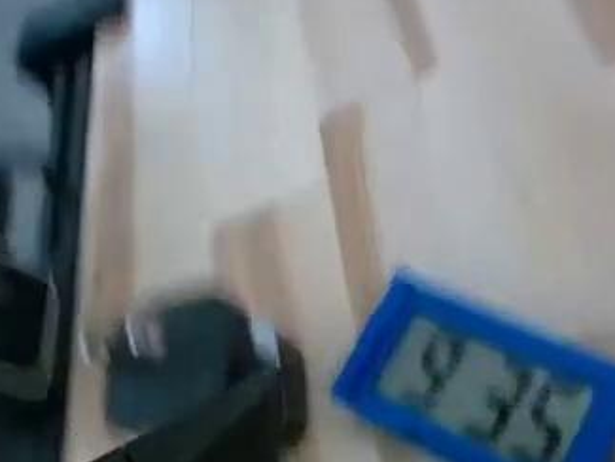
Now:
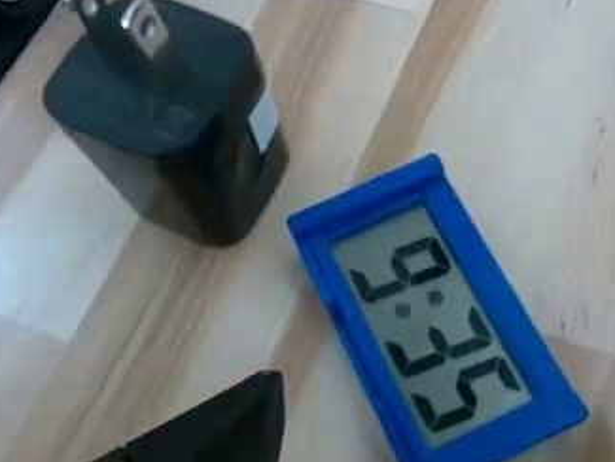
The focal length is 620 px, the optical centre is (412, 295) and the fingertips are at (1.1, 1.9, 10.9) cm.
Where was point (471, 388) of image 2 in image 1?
[546, 419]
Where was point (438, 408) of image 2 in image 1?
[533, 451]
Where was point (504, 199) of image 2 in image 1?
[471, 266]
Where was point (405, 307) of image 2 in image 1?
[457, 393]
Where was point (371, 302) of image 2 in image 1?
[432, 405]
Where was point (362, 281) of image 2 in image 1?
[413, 396]
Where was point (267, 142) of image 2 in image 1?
[277, 354]
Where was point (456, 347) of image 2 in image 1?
[515, 394]
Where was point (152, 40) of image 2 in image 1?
[154, 336]
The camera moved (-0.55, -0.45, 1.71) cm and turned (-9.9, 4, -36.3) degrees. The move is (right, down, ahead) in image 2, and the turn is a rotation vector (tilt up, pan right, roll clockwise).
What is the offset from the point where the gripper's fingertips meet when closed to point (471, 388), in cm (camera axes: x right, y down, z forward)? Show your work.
In image 1: (546, 419)
Lens distortion: small
With the camera's turn undone = (546, 419) rotated by (9.9, -4, 36.3) degrees = (438, 356)
Disparity in x = 438 - 471 = -33 px
Pixels from centre = 438 - 412 = 26 px
Depth = (focal length × move right - pixels from centre × move ahead) / disparity = (620 × (-0.55) - 26 × 1.71) / (-33) = (-341 - 44.46) / (-33) = -385.46 / (-33) = 11.7 cm
Right of the camera = (x - centre x) × depth / focal length = (471 - 412) × 11.7 / 620 = 1.1 cm
Down from the camera = (y - centre y) × depth / focal length = (388 - 295) × 11.7 / 620 = 1.8 cm
Offset = (right, down, depth) - fingertips = (1.1, 1.8, 11.7) - (1.1, 1.9, 10.9) = (0.0, -0.1, 0.8) cm
Would closing now pinch that exact spot? maybe
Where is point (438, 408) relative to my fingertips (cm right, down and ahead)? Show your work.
In image 1: (533, 451)
Lens distortion: small
With the camera's turn undone = (533, 451) rotated by (9.9, -4, 36.3) degrees = (409, 373)
Disparity in y = 373 - 408 = -35 px
Pixels from centre = 373 - 295 = 78 px
Depth = (focal length × move down - pixels from centre × move ahead) / disparity = (620 × (-0.45) - 78 × 1.71) / (-35) = (-279 - 133.38) / (-35) = -412.38 / (-35) = 11.8 cm
Right of the camera = (x - centre x) × depth / focal length = (438 - 412) × 11.8 / 620 = 0.5 cm
Down from the camera = (y - centre y) × depth / focal length = (408 - 295) × 11.8 / 620 = 2.2 cm
Offset = (right, down, depth) - fingertips = (0.5, 2.2, 11.8) - (1.1, 1.9, 10.9) = (-0.6, 0.3, 0.9) cm
Would closing now pinch that exact spot? maybe
